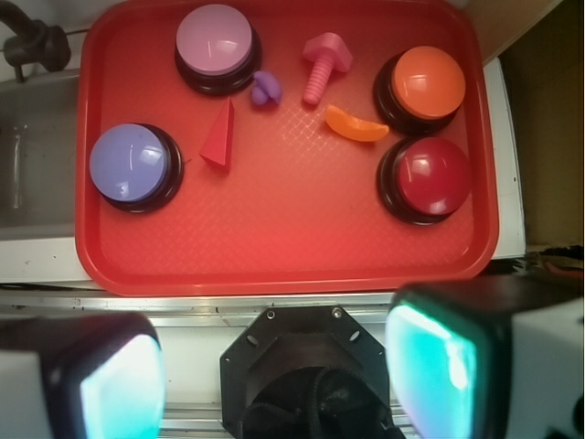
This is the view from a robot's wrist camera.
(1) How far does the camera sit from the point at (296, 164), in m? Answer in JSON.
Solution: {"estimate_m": 0.300}
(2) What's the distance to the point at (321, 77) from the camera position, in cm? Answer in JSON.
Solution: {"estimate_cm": 28.6}
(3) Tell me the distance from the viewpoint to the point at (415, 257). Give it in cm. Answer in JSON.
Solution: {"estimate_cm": 29.6}
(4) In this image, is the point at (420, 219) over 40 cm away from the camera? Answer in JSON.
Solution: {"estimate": false}
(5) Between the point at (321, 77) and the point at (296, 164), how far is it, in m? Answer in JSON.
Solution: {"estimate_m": 0.086}
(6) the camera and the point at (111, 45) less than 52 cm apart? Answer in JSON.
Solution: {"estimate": true}
